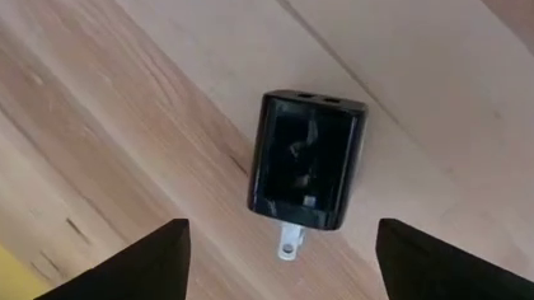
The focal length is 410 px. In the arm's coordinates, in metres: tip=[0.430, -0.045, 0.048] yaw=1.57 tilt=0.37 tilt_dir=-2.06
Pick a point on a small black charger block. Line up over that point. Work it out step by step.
Small black charger block: at (313, 123)
Going straight down, the gripper lands at: (302, 218)
Offset right in the picture ≈ 0.003 m
Offset up in the picture ≈ 0.029 m
Picture right, in the arm's axes = (cos(yaw), sin(yaw)) = (cos(1.57), sin(1.57)) = (0.001, 1.000)
Picture up, in the arm's axes = (-sin(yaw), cos(yaw)) = (-1.000, 0.001)
Move = offset right · picture right + offset up · picture up = 0.003 · (0.001, 1.000) + 0.029 · (-1.000, 0.001) = (-0.029, 0.003) m
New position = tip + move = (0.430, -0.045) + (-0.029, 0.003) = (0.401, -0.042) m
Length of the move = √((-0.029)² + 0.003²) = 0.029 m
Lined up already (within 0.02 m)? 0.029 ≥ 0.02, so no
